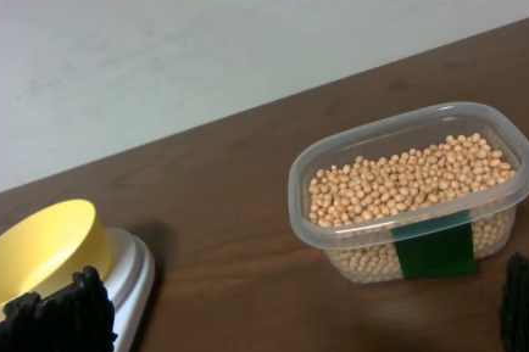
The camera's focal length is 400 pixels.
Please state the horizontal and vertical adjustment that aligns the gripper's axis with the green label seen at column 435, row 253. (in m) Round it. The in-plane displacement from the gripper axis to the green label seen at column 435, row 253 amounts to 0.09 m to the right and 0.08 m down.
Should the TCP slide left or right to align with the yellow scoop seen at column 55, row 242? Compared with the jaws, the yellow scoop seen at column 55, row 242 is off to the left.
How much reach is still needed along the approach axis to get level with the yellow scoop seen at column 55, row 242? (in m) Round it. The fingertips would come level with the yellow scoop seen at column 55, row 242 after a forward move of 0.23 m.
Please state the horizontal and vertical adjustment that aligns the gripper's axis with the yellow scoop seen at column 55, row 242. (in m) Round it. The sideways and vertical offset from the gripper's axis to the yellow scoop seen at column 55, row 242 is 0.23 m to the left and 0.15 m down.
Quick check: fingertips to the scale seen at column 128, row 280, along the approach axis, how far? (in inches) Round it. Along the tool axis, the scale seen at column 128, row 280 sits beyond the tool tip by 7 in.
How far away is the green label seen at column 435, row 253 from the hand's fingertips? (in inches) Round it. Measured at the fingertips, my distance to the green label seen at column 435, row 253 is 7 in.
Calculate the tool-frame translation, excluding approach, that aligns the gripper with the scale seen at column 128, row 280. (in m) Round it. To line the gripper up with the scale seen at column 128, row 280 in its own frame, it should move 0.14 m to the left and 0.15 m down.
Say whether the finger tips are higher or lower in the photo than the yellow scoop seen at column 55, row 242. The finger tips are lower in the photo.
